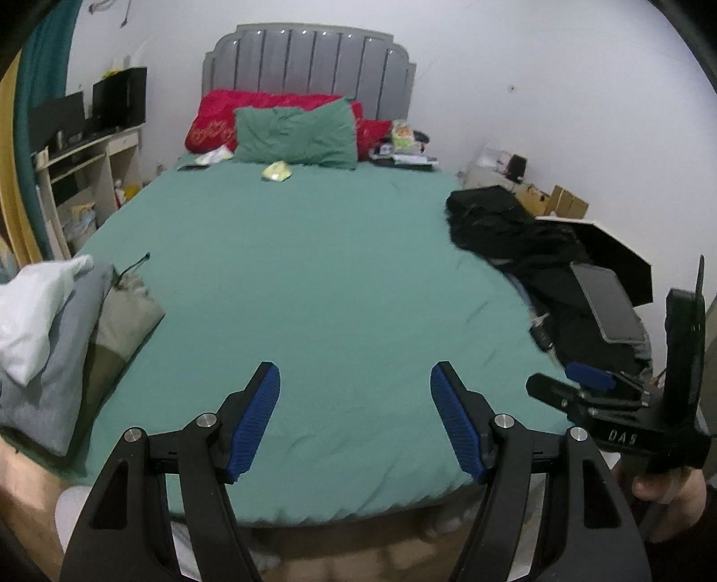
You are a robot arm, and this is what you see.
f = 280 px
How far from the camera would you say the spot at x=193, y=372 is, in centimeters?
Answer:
30.9 centimeters
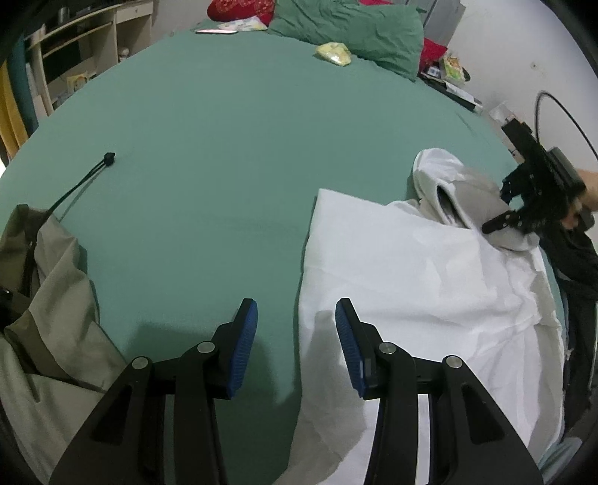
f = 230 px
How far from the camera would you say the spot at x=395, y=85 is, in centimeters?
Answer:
50.9 centimeters
